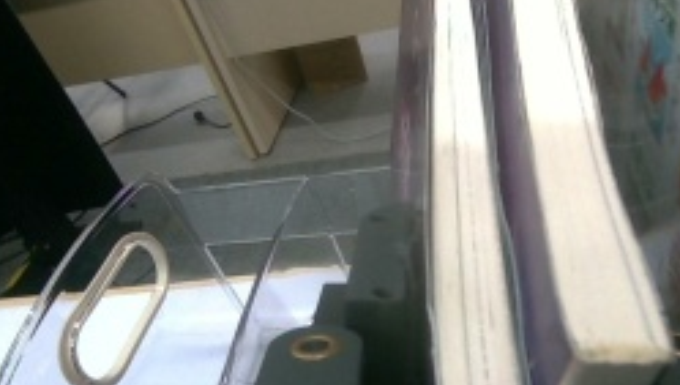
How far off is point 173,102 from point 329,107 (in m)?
0.687

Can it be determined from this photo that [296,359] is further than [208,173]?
No

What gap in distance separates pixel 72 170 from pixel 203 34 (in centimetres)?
46.4

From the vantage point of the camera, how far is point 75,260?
267mm

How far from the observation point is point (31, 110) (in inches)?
55.57

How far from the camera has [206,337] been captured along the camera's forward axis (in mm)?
419

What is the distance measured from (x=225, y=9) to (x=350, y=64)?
0.517m

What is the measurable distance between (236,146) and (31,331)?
1.680 m

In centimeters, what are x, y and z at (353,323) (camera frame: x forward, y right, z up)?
(7.8, 0.2, -1.7)

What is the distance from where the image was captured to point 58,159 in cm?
149.5

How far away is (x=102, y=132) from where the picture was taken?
2.256 meters

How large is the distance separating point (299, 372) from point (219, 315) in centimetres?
38.1

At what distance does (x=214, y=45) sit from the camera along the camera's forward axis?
62.79 inches

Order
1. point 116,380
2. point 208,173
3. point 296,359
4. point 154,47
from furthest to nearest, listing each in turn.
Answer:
point 208,173 → point 154,47 → point 116,380 → point 296,359

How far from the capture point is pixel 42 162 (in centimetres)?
149.5

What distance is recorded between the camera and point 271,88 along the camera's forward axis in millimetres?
1826

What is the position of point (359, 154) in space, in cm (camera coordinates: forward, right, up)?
(166.5, 5.8, 10.5)

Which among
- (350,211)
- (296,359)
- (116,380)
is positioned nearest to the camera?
(296,359)

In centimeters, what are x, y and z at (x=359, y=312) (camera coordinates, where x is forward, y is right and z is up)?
(7.8, 0.3, -1.6)

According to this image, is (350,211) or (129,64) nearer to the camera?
(350,211)

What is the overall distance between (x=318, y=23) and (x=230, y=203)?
4.135ft

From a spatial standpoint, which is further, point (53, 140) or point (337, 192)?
point (53, 140)

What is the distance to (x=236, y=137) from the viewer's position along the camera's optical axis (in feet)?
6.364
